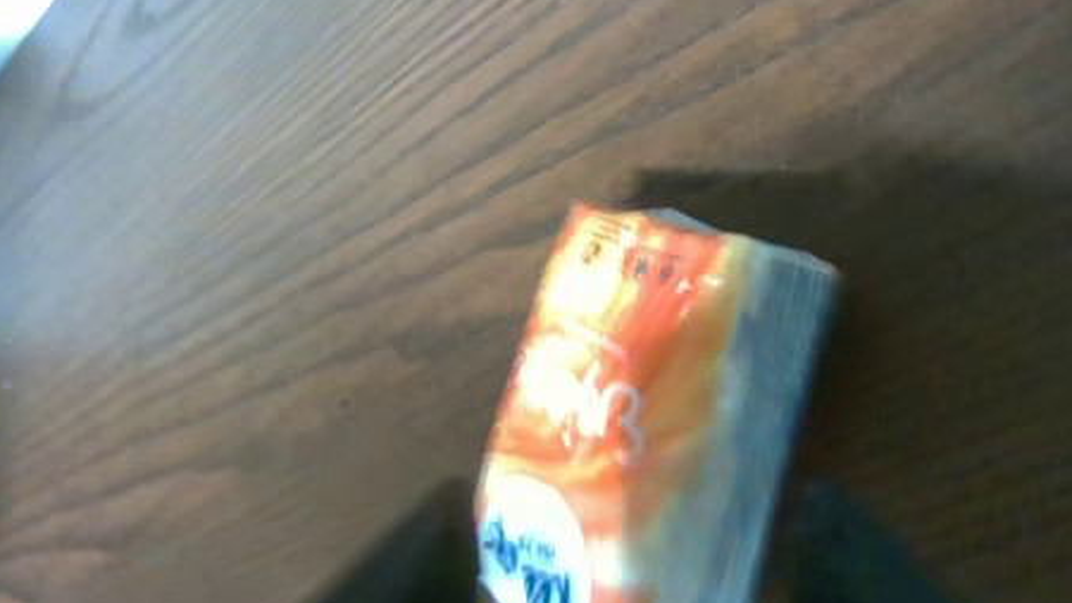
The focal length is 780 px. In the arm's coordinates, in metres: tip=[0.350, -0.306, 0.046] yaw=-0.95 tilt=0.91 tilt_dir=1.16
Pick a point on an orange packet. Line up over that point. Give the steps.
Orange packet: at (639, 444)
Spot straight below the gripper: (623, 519)
Offset right in the picture ≈ 0.001 m
Offset up in the picture ≈ 0.009 m
Picture right, in the arm's axes = (cos(yaw), sin(yaw)) = (cos(-0.95), sin(-0.95)) = (0.582, -0.813)
Picture up, in the arm's axes = (-sin(yaw), cos(yaw)) = (0.813, 0.582)
Move = offset right × picture right + offset up × picture up = 0.001 × (0.582, -0.813) + 0.009 × (0.813, 0.582) = (0.008, 0.004) m
New position = tip + move = (0.350, -0.306) + (0.008, 0.004) = (0.358, -0.302) m
Length of the move = √(0.008² + 0.004²) = 0.009 m
Lined up before moving (within 0.02 m)? 0.009 < 0.02, so yes
